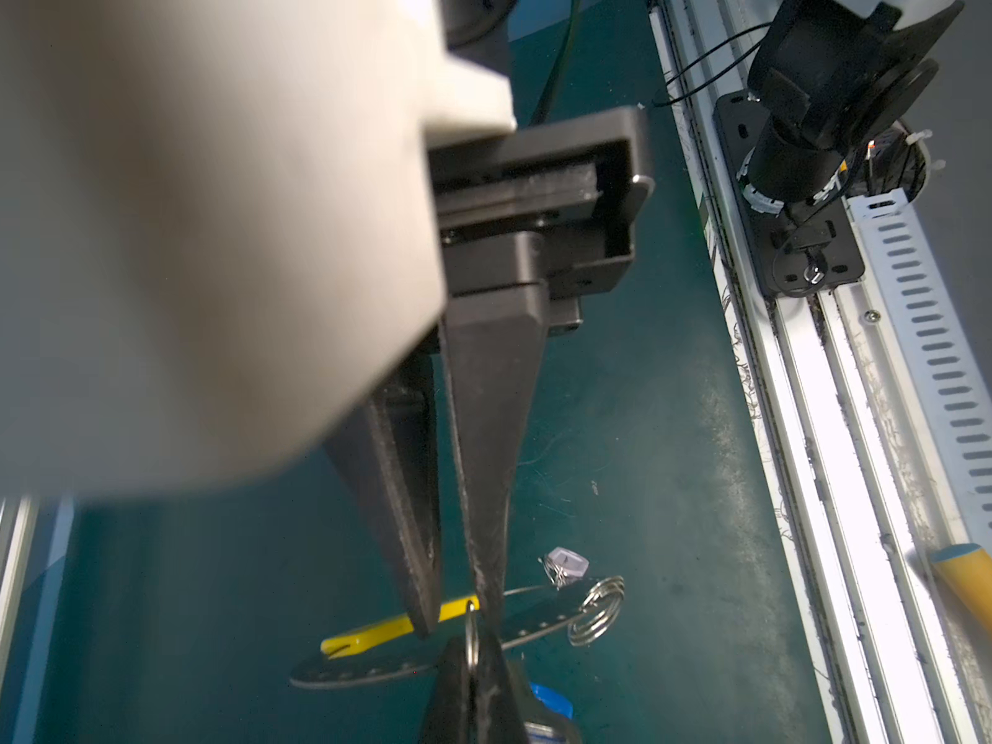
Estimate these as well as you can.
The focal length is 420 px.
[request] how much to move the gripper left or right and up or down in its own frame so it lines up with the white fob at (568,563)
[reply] Right: 81 millimeters / down: 171 millimeters.
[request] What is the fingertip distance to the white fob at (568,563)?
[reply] 262 millimeters.
